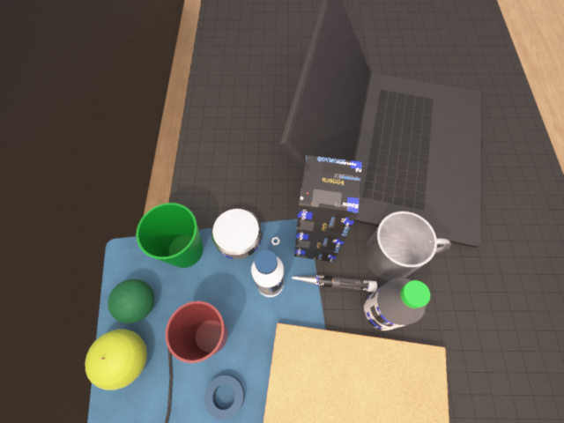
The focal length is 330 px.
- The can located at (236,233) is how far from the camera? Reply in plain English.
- By my estimate, the can located at (236,233) is 56.1 cm from the camera.
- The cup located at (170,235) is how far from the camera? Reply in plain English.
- By my estimate, the cup located at (170,235) is 57.4 cm from the camera.
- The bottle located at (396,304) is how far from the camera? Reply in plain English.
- By my estimate, the bottle located at (396,304) is 41.3 cm from the camera.
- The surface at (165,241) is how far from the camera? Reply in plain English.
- By my estimate, the surface at (165,241) is 56.7 cm from the camera.
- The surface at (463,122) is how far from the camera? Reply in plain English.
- By my estimate, the surface at (463,122) is 67.7 cm from the camera.
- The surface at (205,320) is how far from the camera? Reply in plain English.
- By my estimate, the surface at (205,320) is 52.8 cm from the camera.
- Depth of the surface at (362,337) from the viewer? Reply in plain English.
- The surface at (362,337) has a depth from the camera of 50.6 cm.
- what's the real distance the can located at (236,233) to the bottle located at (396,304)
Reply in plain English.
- The 3D distance between the can located at (236,233) and the bottle located at (396,304) comes to 27.4 cm.
